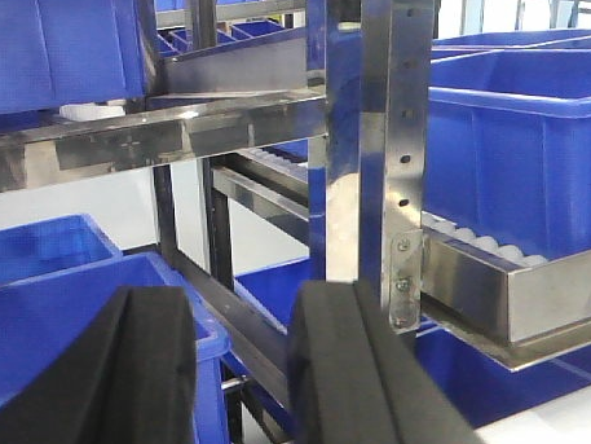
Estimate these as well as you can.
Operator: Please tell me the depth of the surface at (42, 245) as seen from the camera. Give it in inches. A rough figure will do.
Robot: The surface at (42, 245) appears at a camera distance of 47 in.
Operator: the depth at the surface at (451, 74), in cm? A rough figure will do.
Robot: Relative to the camera, the surface at (451, 74) sits at a depth of 106 cm.
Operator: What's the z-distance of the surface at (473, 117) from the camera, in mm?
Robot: Along the camera's viewing axis, the surface at (473, 117) is 711 mm out.
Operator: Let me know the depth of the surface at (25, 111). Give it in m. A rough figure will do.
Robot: The surface at (25, 111) lies at roughly 0.82 m from the camera.
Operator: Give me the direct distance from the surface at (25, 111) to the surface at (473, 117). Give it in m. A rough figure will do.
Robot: Measured in 3D, the distance from the surface at (25, 111) to the surface at (473, 117) is 0.57 m.
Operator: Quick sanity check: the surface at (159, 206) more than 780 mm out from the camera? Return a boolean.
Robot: True
